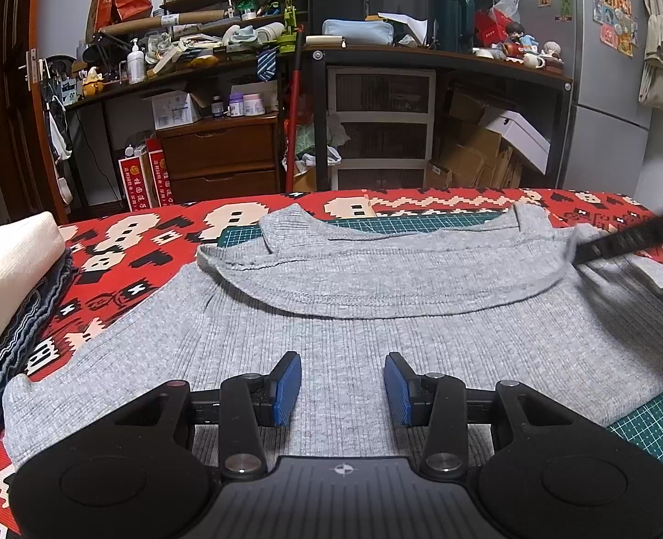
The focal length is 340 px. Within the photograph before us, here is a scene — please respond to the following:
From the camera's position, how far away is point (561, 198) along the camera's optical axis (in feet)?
1.303

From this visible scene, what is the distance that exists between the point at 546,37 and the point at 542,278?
4.790ft

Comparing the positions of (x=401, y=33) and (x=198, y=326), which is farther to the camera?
(x=401, y=33)

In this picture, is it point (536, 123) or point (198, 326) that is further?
point (536, 123)

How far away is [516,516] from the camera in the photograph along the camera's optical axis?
3.9cm

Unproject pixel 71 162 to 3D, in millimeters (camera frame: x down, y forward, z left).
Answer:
(-529, 1238, 1258)

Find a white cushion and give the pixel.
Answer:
[10,266]

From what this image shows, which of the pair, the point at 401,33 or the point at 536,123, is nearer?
the point at 401,33

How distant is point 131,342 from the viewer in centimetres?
18.4

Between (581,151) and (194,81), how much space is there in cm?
159.0

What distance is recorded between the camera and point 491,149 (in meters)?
1.146

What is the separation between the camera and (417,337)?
182mm

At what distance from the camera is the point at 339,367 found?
0.168 meters

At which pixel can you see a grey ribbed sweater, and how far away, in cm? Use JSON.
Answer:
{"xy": [345, 321], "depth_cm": 19.4}

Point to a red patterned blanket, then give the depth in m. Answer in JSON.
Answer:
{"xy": [129, 248], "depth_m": 0.305}

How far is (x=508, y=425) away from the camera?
71 mm

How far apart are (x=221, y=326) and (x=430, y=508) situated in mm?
166

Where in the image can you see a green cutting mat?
(435, 224)

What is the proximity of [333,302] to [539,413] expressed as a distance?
0.467 feet

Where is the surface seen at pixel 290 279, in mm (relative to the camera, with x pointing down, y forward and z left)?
(6, 221, 26)

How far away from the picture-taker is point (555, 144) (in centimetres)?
108.1
